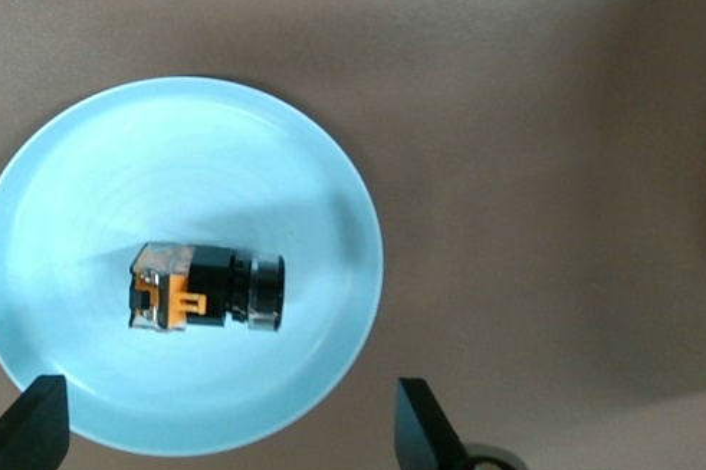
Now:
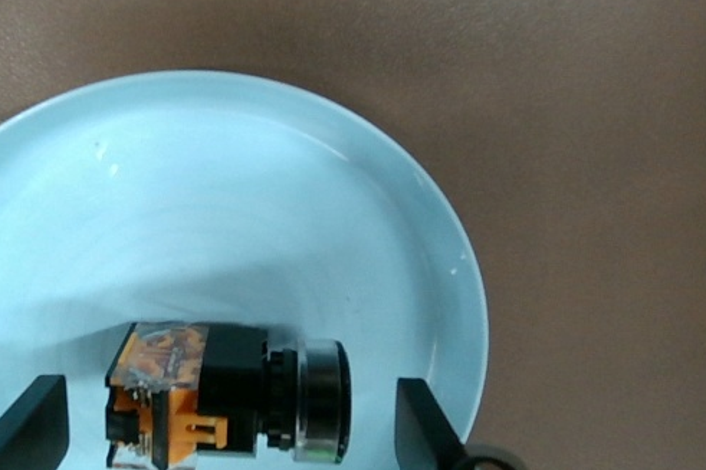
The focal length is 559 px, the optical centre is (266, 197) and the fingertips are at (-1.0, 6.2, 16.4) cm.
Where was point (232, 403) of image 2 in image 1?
[209, 285]
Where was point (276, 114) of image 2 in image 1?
[244, 106]
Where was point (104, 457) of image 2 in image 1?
[127, 321]
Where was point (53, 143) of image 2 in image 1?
[97, 121]
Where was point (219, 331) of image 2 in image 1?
[202, 248]
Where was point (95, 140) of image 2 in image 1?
[124, 119]
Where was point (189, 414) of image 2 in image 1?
[181, 292]
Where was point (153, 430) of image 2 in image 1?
[158, 302]
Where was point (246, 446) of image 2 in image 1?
[218, 316]
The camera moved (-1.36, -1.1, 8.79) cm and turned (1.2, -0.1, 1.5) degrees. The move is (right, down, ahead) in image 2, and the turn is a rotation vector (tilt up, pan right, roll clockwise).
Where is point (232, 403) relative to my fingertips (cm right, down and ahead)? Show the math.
Same point in image 1: (209, 285)
Lens distortion: small
With the camera's turn undone = (209, 285) rotated by (-1.2, 0.1, -1.5) degrees = (212, 298)
Shift in y = 298 - 403 = -105 px
Pixels from centre = 298 - 197 = 101 px
Depth = (focal length · move down - pixels from centre · move ahead) / shift = (559 · (-1.1) - 101 · 8.79) / (-105) = (-614.9 - 887.79) / (-105) = -1502.69 / (-105) = 14.3 cm
Right of the camera = (x - centre x) · depth / focal length = (232 - 266) · 14.3 / 559 = -0.9 cm
Down from the camera = (y - centre y) · depth / focal length = (403 - 197) · 14.3 / 559 = 5.3 cm
Offset = (right, down, depth) - fingertips = (-0.9, 5.3, 14.3) - (-1.0, 6.2, 16.4) = (0.1, -0.9, -2.1) cm
Is that point where the fingertips would close? maybe
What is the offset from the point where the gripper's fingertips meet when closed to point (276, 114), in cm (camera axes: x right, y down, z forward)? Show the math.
Same point in image 1: (244, 106)
Lens distortion: small
With the camera's turn undone = (244, 106) rotated by (-1.2, 0.1, -1.5) degrees = (243, 119)
Shift in x = 243 - 276 = -33 px
Pixels from centre = 243 - 266 = -23 px
Depth = (focal length · move right - pixels from centre · move ahead) / shift = (559 · (-1.36) - (-23) · 8.79) / (-33) = (-760.24 - (-202.17)) / (-33) = -558.07 / (-33) = 16.9 cm
Right of the camera = (x - centre x) · depth / focal length = (276 - 266) · 16.9 / 559 = 0.3 cm
Down from the camera = (y - centre y) · depth / focal length = (114 - 197) · 16.9 / 559 = -2.5 cm
Offset = (right, down, depth) - fingertips = (0.3, -2.5, 16.9) - (-1.0, 6.2, 16.4) = (1.3, -8.7, 0.5) cm
Is that point where the fingertips would close? no
